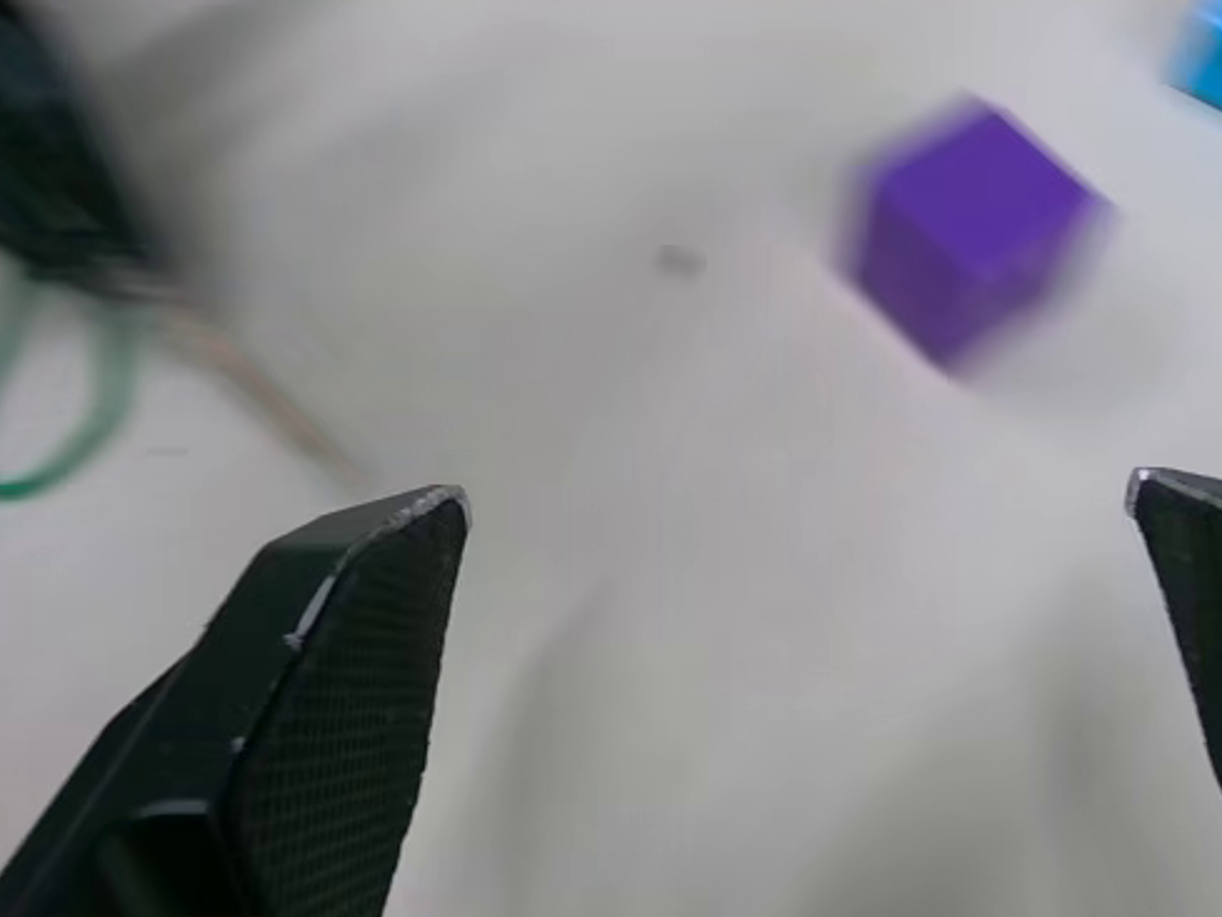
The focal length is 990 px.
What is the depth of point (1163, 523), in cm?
9.9
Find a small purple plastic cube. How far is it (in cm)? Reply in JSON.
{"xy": [975, 218], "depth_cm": 15.6}
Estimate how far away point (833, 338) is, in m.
0.181
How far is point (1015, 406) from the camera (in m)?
0.174
